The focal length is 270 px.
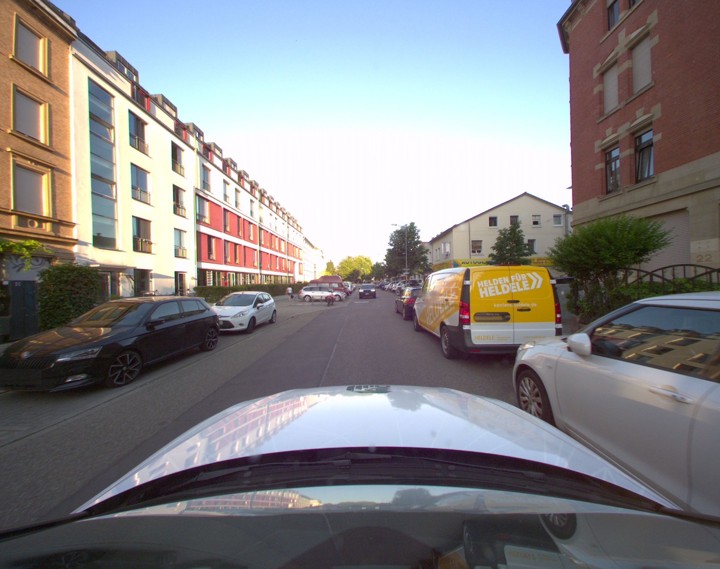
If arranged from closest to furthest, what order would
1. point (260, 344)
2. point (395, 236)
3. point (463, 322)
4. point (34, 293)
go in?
1. point (463, 322)
2. point (260, 344)
3. point (34, 293)
4. point (395, 236)

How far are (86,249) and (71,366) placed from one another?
631 inches

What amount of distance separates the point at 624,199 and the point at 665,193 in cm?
170

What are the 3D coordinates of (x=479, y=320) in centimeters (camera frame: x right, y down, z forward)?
(199, 64, 469)

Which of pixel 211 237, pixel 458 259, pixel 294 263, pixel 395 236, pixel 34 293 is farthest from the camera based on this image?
pixel 294 263

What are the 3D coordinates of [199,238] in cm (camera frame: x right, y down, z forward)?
(-1570, -413, 2550)

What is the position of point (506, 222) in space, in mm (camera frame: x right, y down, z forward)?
(17116, -7214, 32576)

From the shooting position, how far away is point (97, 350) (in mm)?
4378

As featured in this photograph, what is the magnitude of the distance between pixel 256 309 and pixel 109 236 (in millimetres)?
14688

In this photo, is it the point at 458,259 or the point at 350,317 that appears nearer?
the point at 350,317

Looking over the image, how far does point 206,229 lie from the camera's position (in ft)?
87.9

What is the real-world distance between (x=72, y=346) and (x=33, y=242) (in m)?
13.7

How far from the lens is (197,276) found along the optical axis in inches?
983

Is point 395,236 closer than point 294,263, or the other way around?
point 395,236

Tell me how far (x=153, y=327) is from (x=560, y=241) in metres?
9.38

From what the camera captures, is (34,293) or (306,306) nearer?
(34,293)

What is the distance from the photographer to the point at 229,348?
7.49m

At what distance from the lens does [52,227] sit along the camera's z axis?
44.2 feet

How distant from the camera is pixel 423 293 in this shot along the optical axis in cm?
784

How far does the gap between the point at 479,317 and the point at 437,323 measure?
153 cm

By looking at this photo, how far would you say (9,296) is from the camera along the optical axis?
6.42 meters

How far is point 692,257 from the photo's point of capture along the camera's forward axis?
9.31 metres

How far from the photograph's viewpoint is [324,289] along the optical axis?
25115mm
